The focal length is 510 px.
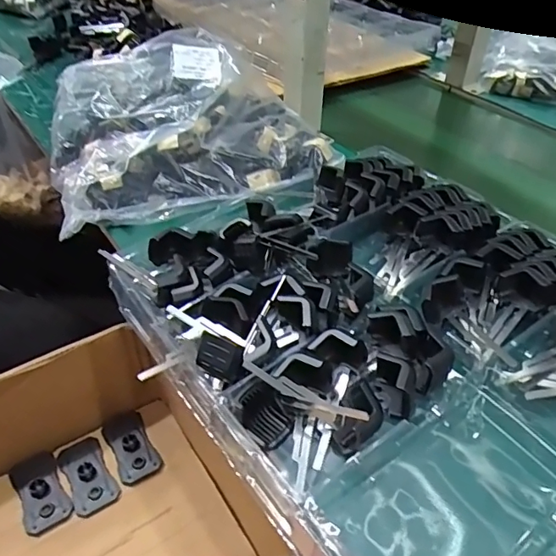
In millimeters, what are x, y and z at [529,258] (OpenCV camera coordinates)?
(222, -18, 451)

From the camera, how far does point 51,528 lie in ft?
2.252

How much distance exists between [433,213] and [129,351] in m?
0.481

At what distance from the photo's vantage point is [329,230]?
53.0cm

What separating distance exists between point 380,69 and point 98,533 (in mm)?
878

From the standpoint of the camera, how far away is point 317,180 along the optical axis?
59.2 cm

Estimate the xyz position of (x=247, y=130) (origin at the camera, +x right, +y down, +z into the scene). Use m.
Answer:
(-0.040, -0.189, 0.653)

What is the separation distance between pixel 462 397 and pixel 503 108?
0.617 metres

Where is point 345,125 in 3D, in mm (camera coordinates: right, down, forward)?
(109, -247, 825)

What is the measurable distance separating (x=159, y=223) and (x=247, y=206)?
0.109 m

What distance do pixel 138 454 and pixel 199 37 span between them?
596 mm

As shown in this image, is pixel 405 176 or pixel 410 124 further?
pixel 410 124

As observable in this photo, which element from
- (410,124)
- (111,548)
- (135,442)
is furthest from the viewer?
(410,124)

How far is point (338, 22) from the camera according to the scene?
1.095m

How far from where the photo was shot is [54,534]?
68.2 cm

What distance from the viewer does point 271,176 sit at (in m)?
0.621

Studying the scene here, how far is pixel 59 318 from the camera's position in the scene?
1090mm

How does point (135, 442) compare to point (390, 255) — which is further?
point (135, 442)

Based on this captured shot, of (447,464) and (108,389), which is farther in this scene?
(108,389)

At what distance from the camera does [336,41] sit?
3.303 ft

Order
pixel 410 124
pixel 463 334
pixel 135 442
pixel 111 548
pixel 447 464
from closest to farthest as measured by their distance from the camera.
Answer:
pixel 447 464
pixel 463 334
pixel 111 548
pixel 135 442
pixel 410 124

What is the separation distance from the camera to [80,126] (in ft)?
2.257

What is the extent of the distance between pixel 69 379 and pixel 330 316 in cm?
46.2
